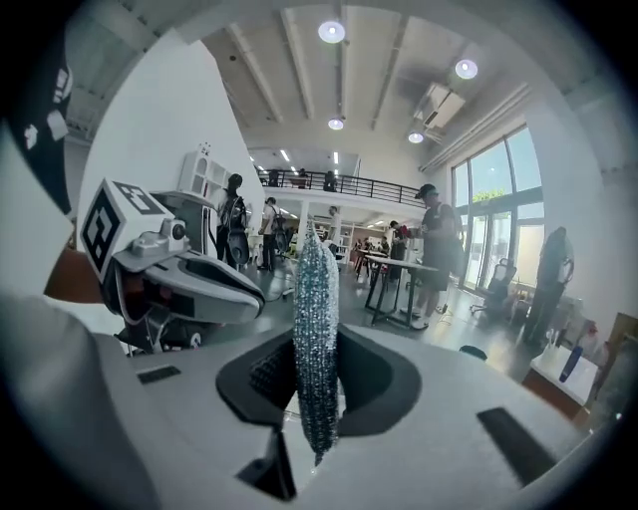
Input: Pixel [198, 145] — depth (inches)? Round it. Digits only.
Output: 62
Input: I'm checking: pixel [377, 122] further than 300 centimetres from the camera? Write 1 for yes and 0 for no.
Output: 1
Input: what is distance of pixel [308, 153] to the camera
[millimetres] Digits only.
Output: 5195
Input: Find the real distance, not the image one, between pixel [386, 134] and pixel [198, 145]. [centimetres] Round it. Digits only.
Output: 584
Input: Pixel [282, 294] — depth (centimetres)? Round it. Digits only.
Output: 219
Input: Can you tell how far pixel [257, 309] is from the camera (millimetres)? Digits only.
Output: 115
